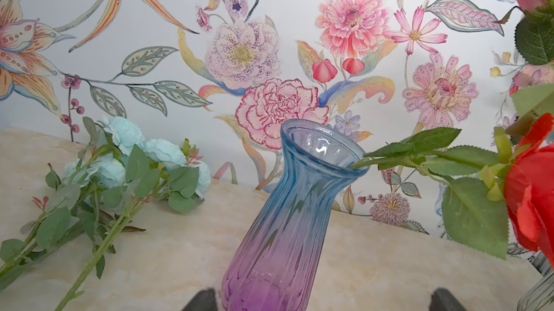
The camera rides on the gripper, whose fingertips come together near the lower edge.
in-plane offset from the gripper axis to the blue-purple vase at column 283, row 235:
0.04 metres left, then 0.15 metres down
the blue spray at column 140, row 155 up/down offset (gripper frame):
0.13 metres down
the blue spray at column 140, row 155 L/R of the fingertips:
left
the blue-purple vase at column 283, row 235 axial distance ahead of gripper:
0.18 metres
